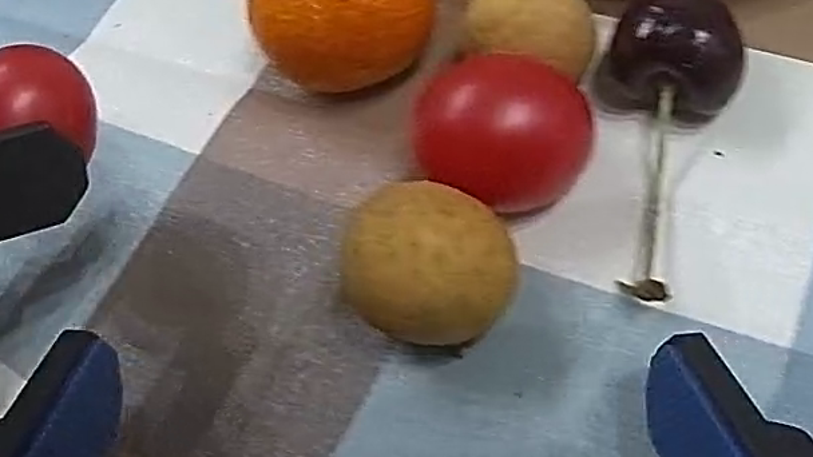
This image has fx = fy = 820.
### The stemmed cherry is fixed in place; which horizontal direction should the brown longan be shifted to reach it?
right

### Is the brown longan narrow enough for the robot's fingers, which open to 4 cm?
yes

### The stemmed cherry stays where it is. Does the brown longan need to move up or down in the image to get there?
up

